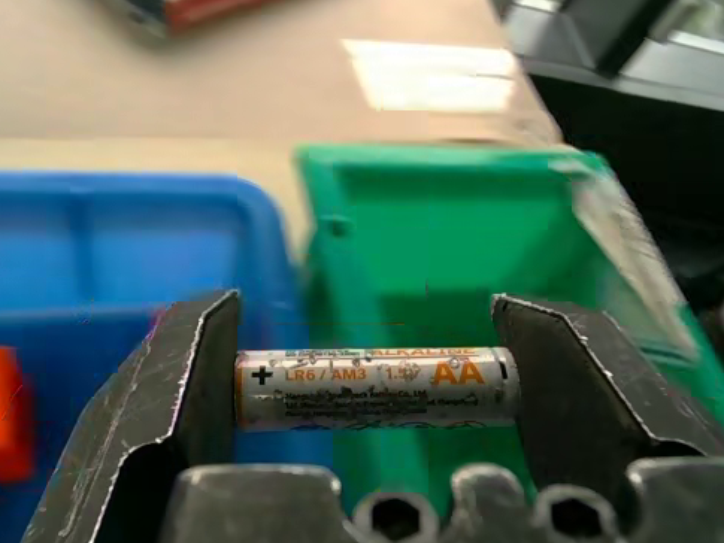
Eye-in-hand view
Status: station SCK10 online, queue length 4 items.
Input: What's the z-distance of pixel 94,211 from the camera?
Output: 17.9 cm
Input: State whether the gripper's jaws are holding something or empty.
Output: The gripper's jaws are holding a battery between them.
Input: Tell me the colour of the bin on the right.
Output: Green
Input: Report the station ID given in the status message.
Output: The station ID is SCK10.
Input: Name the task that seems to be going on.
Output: Sorting items into bins
